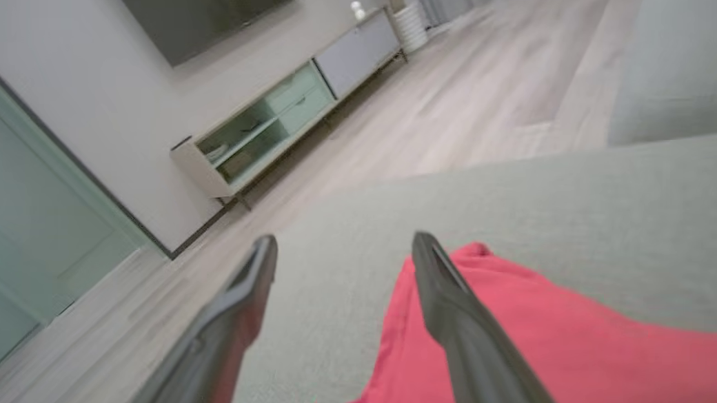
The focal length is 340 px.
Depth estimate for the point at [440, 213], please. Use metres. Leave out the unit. 0.34
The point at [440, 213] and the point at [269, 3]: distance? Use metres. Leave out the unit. 2.52
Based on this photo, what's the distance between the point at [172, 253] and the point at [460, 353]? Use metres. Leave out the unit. 2.25
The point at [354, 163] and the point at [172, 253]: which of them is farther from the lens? point at [172, 253]
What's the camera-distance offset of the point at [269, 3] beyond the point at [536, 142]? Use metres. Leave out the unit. 1.29
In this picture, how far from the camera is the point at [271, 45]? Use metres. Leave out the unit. 2.44
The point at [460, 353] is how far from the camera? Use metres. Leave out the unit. 0.07
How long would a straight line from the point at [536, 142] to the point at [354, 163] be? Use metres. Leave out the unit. 0.86
